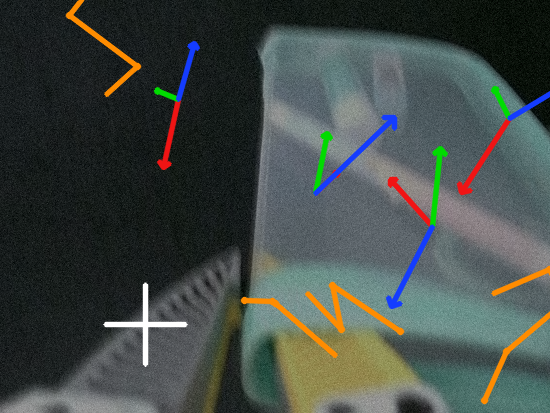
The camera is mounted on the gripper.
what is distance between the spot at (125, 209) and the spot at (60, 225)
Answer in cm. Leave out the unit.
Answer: 4.1
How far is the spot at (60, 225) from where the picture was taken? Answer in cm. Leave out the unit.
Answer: 26.8
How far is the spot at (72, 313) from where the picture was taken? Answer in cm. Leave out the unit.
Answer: 26.8
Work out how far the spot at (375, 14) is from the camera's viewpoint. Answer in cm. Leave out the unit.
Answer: 26.5
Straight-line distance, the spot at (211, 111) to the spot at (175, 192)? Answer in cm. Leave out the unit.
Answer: 5.3
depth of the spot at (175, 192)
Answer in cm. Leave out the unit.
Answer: 26.6
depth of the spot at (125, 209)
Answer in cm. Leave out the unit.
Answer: 26.7
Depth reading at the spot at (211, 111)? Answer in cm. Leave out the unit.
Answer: 26.6
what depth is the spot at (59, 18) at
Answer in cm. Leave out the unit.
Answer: 26.8
